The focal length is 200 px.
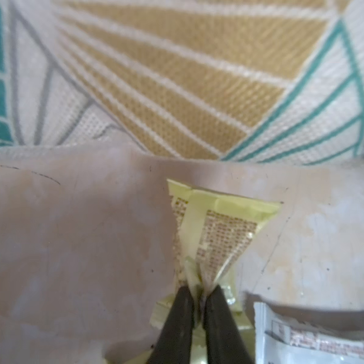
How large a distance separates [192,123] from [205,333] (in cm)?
7.6

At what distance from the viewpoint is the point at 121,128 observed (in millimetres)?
69

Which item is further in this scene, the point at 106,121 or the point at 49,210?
the point at 49,210

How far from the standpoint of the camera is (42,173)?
0.16 metres

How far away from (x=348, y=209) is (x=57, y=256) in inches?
8.24

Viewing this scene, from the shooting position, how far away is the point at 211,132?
6.4 centimetres

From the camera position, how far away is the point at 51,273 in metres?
0.14

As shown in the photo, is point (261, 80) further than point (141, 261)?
No

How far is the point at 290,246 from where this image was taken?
0.14 meters

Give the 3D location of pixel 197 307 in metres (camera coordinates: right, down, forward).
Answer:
(0.007, 0.048, 0.083)

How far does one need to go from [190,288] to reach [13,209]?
0.470ft

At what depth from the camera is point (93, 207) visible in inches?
6.02

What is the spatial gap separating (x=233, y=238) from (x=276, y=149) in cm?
4.0

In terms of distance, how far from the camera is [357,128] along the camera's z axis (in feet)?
0.20

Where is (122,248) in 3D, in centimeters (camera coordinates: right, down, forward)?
(-4.0, 4.3, 14.6)

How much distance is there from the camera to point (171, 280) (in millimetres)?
139

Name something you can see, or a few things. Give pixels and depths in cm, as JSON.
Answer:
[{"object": "yellow cookie packet", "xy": [218, 233], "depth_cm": 8.8}]

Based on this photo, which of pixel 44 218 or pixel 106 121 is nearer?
pixel 106 121
